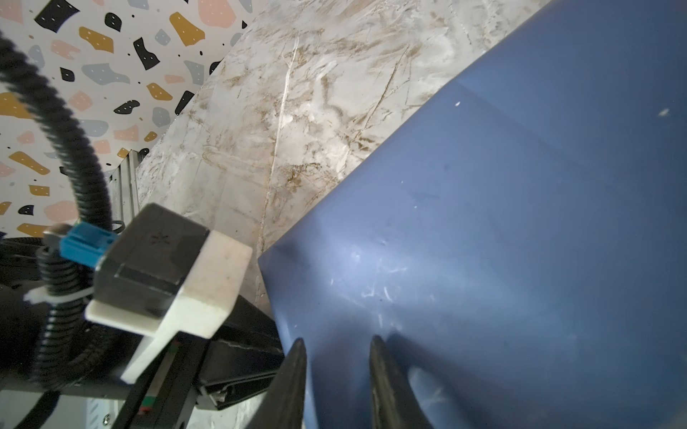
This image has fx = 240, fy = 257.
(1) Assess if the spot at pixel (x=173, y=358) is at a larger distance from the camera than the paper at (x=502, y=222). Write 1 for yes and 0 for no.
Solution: 1
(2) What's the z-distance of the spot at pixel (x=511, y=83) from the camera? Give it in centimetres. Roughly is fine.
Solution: Looking through the camera, the spot at pixel (x=511, y=83) is about 10 centimetres away.
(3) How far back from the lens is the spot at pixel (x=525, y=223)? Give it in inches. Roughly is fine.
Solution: Looking through the camera, the spot at pixel (x=525, y=223) is about 3 inches away.
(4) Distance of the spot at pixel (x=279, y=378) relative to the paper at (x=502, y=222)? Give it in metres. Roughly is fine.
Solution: Going straight from the paper at (x=502, y=222) to the spot at pixel (x=279, y=378) covers 0.09 metres.
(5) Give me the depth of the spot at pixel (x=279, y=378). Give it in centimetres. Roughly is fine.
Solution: Along the camera's viewing axis, the spot at pixel (x=279, y=378) is 7 centimetres out.
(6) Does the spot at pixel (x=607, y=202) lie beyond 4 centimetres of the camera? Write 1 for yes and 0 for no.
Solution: 1
